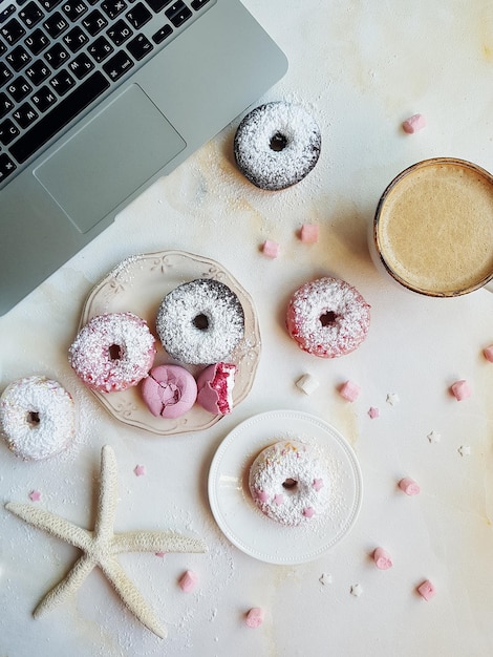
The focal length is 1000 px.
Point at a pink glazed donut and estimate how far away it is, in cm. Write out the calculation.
Pixel: (112, 352)
Endpoints: (76, 372), (150, 332)
Size in pixels = √((150 − 76)² + (372 − 332)²) = 84 px
Physical size ≈ 6.6 cm
Distance = focal length × physical size ÷ size in pixels = 1000 × 6.6 ÷ 84 = 78.6 cm
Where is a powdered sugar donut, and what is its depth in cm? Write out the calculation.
Pixel: (277, 145)
Endpoints: (248, 178), (307, 111)
Size in pixels = √((307 − 248)² + (178 − 111)²) = 89 px
Physical size ≈ 7.0 cm
Distance = focal length × physical size ÷ size in pixels = 1000 × 7.0 ÷ 89 = 78.7 cm
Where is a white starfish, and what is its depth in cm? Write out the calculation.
Pixel: (104, 548)
Endpoints: (9, 502), (165, 628)
Size in pixels = √((165 − 9)² + (628 − 502)²) = 201 px
Physical size ≈ 16.2 cm
Distance = focal length × physical size ÷ size in pixels = 1000 × 16.2 ÷ 201 = 80.6 cm
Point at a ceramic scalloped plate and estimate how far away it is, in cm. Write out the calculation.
Pixel: (145, 303)
Endpoints: (147, 253), (197, 429)
Size in pixels = √((197 − 147)² + (429 − 253)²) = 183 px
Physical size ≈ 14.7 cm
Distance = focal length × physical size ÷ size in pixels = 1000 × 14.7 ÷ 183 = 80.3 cm
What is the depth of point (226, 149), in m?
0.81
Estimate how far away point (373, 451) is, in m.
0.82
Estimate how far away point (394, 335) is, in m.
0.82
